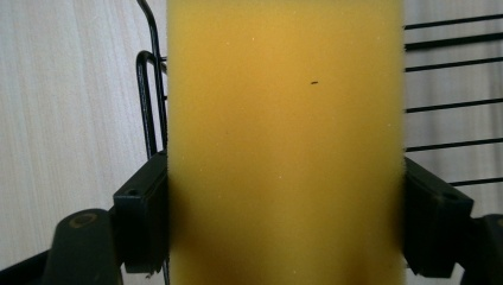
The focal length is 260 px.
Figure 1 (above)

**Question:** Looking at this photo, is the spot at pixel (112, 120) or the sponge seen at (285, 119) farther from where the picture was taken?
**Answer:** the spot at pixel (112, 120)

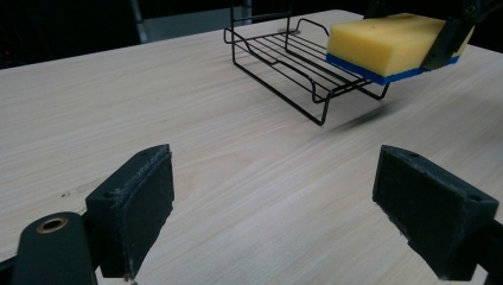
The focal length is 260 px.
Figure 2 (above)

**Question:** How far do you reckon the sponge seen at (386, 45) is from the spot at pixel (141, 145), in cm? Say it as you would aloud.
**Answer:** twenty-four centimetres

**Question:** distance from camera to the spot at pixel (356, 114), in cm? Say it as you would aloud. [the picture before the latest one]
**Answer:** six centimetres

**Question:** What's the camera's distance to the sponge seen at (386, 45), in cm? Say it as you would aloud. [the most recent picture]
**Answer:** nineteen centimetres

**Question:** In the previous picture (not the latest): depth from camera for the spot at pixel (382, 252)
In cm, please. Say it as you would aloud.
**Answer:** seven centimetres

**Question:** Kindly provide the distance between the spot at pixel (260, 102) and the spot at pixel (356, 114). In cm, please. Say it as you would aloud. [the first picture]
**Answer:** two centimetres

